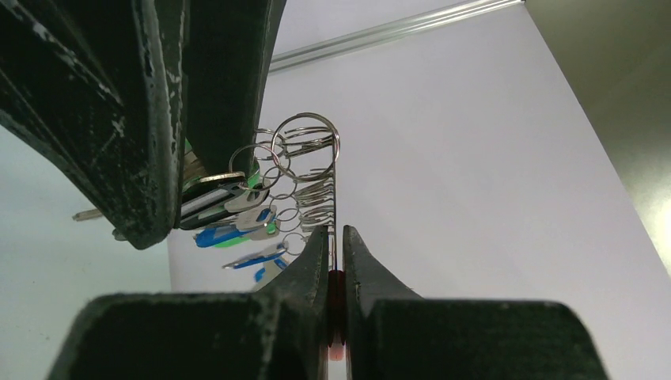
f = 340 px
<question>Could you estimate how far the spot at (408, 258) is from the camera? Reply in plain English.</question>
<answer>The spot at (408, 258) lies at roughly 66.6 cm from the camera.</answer>
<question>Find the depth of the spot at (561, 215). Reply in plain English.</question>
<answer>From where the picture was taken, the spot at (561, 215) is about 64.4 cm away.</answer>
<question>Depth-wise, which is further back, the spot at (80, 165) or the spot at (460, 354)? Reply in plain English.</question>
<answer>Between the spot at (460, 354) and the spot at (80, 165), the one that lies farther from the camera is the spot at (80, 165).</answer>
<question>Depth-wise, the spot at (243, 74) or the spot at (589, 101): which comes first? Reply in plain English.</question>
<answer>Between the spot at (243, 74) and the spot at (589, 101), the one more in the foreground is the spot at (243, 74).</answer>
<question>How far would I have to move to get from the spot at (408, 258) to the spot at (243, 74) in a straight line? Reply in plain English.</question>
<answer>distance from the spot at (408, 258) to the spot at (243, 74) is roughly 59.8 cm</answer>
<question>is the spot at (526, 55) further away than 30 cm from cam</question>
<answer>yes</answer>
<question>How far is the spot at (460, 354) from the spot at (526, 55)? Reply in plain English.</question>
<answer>The spot at (526, 55) lies at a distance from the spot at (460, 354) of about 88.2 cm.</answer>
